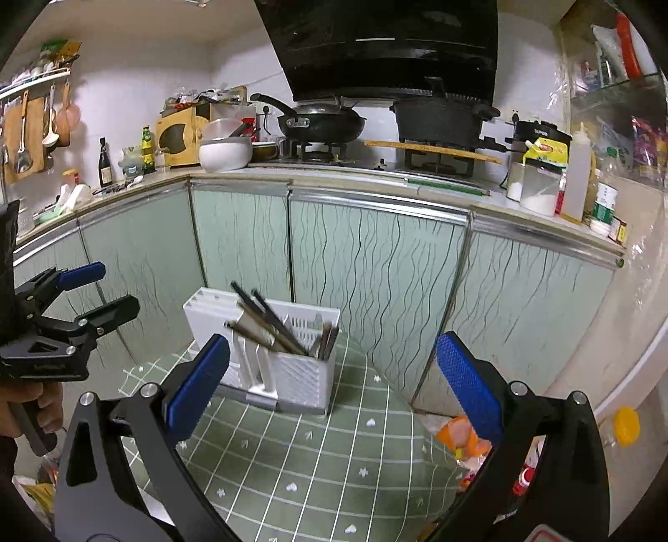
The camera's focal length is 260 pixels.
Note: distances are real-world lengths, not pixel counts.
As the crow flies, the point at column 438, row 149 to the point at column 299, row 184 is 382 mm.
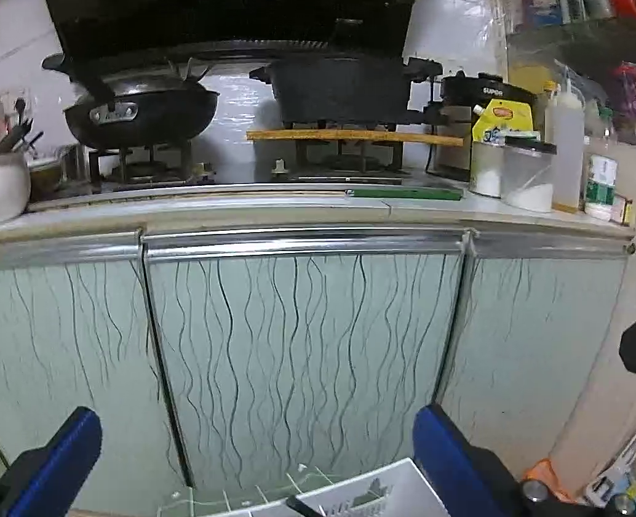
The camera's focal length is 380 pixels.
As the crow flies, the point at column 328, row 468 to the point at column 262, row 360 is 283 mm.
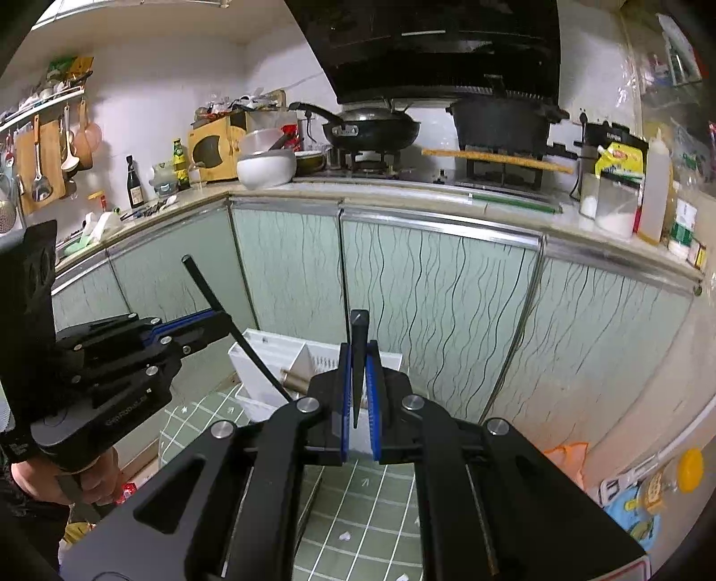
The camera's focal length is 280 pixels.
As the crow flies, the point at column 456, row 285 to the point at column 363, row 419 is 362 mm.
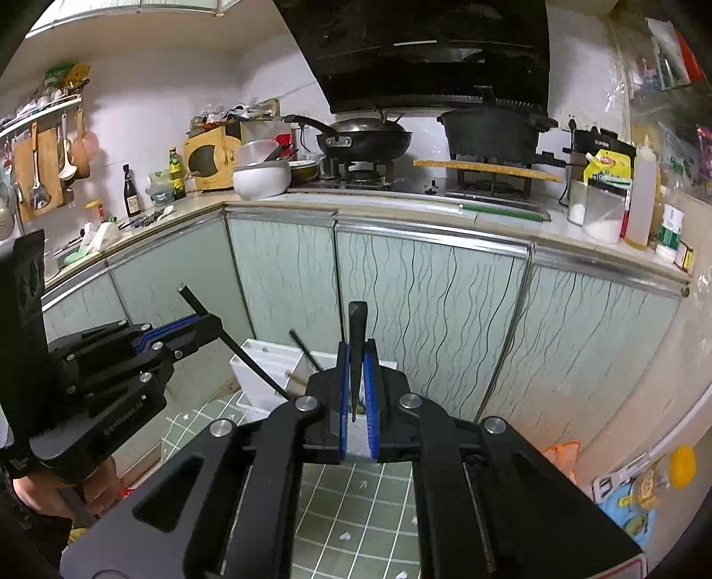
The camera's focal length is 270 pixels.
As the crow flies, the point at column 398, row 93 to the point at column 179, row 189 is 1071 mm.
